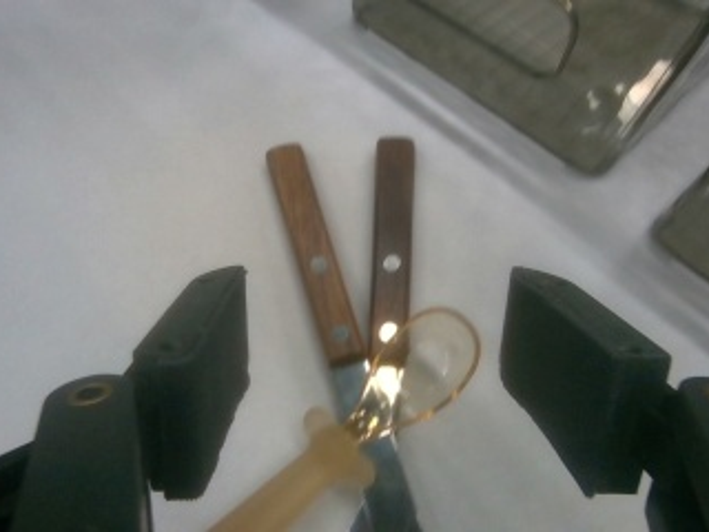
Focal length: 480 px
1. Depth reading at the spot at pixel (233, 253) (cm)? A rough figure will do. Reply in plain English.
Around 19 centimeters.
2. How much farther into the scene does the spot at pixel (674, 25) lie than the spot at pixel (628, 384) (cm)? A rough figure will do. Reply in plain English.
Roughly 8 centimeters farther from the camera.
3. Tell which is farther away: the spot at pixel (47, 351) or the spot at pixel (153, 127). Reply in plain English.
The spot at pixel (153, 127), I'd say.
4. Checking: how far is the spot at pixel (643, 127) from my camera right now (cm)? A rough figure will do. Reply in plain English.
Around 19 centimeters.
5. From the camera, how far is the spot at pixel (386, 275) (cm)? A rough figure will do. Reply in plain English.
17 centimeters from the camera.
6. How far is the spot at pixel (386, 275) from the spot at pixel (643, 127) (cm)? A rough figure will do. Reply in plain English.
Around 12 centimeters, point to point.
7. How far is the spot at pixel (233, 253) located from the spot at pixel (674, 25) (cm)? A rough figure will do. Reply in plain English.
Around 16 centimeters.
